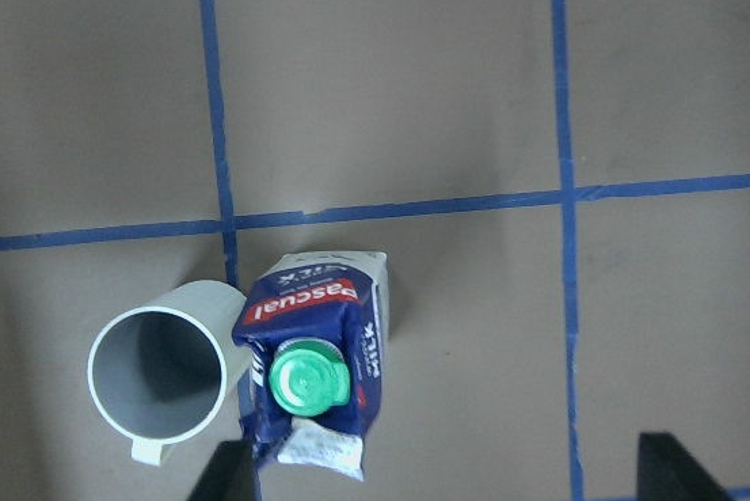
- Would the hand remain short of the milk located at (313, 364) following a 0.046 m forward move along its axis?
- Yes
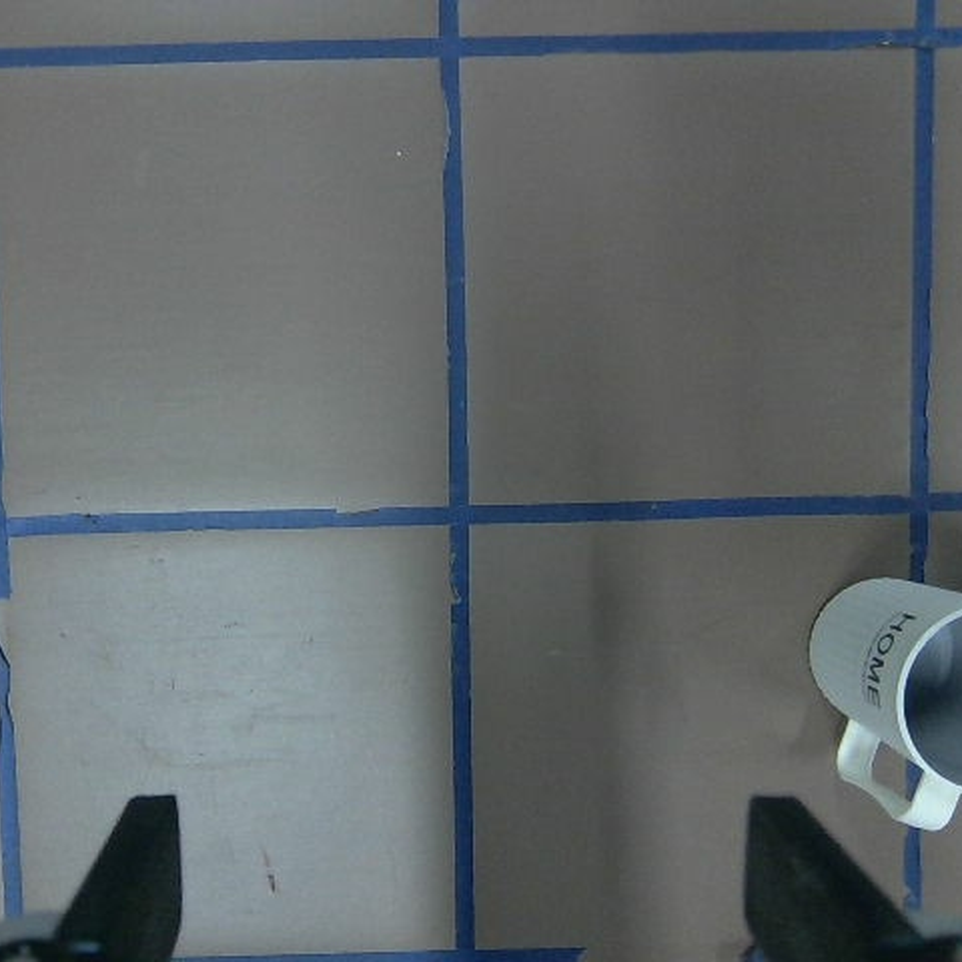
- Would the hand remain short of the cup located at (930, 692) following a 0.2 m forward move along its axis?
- Yes
